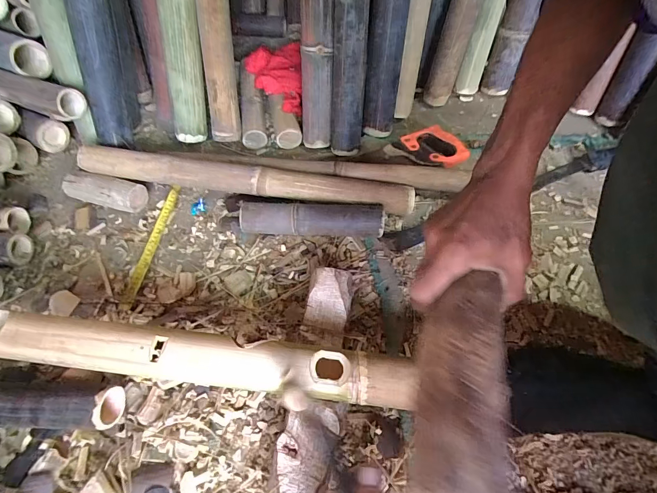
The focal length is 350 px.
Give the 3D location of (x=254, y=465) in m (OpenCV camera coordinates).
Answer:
(-0.100, 0.295, 0.479)

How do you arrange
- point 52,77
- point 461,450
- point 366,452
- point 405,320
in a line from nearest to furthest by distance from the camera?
point 461,450, point 366,452, point 405,320, point 52,77

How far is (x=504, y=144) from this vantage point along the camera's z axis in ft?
1.088

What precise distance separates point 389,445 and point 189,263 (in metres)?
0.451

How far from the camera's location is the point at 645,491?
1.460 ft

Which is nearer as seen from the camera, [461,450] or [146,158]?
[461,450]

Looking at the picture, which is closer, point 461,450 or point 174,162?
point 461,450

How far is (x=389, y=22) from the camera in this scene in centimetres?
67.3

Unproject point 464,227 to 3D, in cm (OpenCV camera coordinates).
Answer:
(12.2, -1.7, 31.8)

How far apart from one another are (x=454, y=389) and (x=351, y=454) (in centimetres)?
30.6

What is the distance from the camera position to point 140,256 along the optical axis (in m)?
0.656

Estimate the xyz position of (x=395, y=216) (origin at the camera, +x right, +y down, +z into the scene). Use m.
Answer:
(0.130, -0.057, 0.686)

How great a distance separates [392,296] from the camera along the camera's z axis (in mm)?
597

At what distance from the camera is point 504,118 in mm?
338

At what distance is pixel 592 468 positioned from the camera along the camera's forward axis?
0.463 metres

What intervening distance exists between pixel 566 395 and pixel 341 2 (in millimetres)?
673

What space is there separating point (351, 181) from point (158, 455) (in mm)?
525

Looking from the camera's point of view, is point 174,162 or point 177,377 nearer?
point 177,377

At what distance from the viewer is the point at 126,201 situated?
68.0 centimetres

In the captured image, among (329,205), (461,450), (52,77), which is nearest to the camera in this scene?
(461,450)

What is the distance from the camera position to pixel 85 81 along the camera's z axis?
65.6 cm

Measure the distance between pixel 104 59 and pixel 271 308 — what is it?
553mm

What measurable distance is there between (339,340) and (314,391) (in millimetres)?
94
